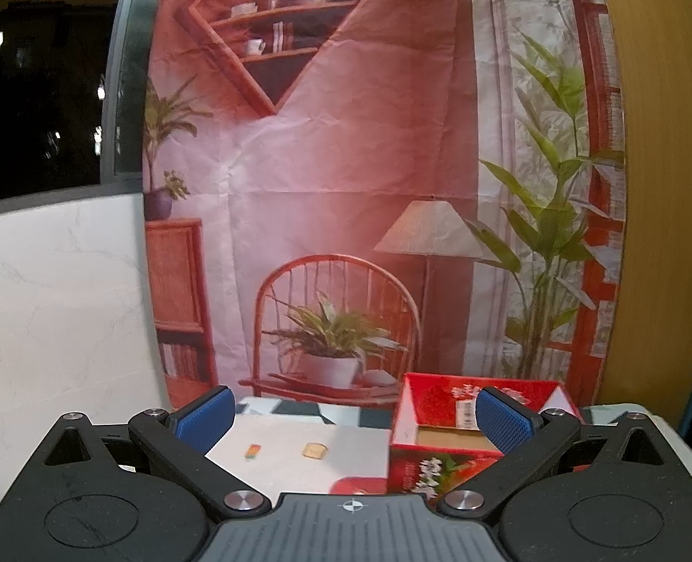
Estimate how far the open red cardboard box at (441, 457) lies from the spot at (523, 223) in the physical scene. A rough figure will do. (Use "null" if it's out of view.)

22 inches

ok so the white marble panel and the spot at (226, 457), which one is further away from the camera in this shot
(Use "null" if it's out of view.)

The white marble panel

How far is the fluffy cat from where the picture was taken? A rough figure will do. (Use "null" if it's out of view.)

null

